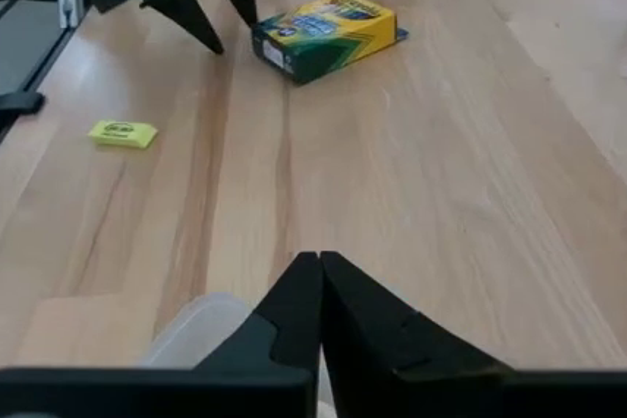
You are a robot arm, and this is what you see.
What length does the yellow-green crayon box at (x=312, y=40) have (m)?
roughly 0.109 m
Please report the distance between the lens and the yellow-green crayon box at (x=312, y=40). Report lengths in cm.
roughly 36.3 cm
